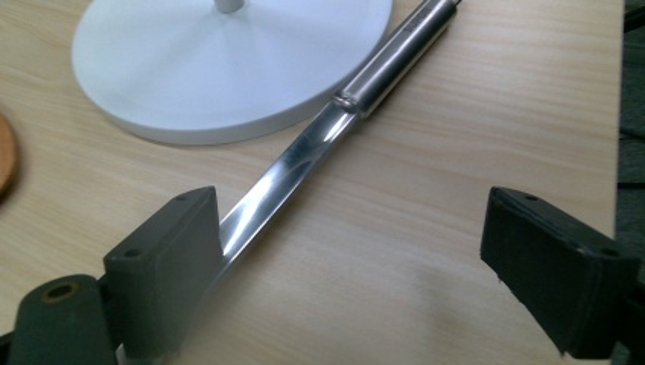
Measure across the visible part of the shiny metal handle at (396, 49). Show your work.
True size ≈ 1.8 cm
Endpoints: (387, 41), (412, 65)
Size in the image = √((412 - 387)² + (65 - 41)²) = 35 px
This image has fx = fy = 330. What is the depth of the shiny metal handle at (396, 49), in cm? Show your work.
Depth = focal length · true size / size in the image = 330 · 1.8 / 35 = 17.0 cm
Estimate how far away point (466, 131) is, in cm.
15.8
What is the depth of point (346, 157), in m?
0.158
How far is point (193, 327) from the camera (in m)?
0.129
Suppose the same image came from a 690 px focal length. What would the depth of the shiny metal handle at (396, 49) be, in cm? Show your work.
Depth = focal length · true size / size in the image = 690 · 1.8 / 35 = 35.5 cm
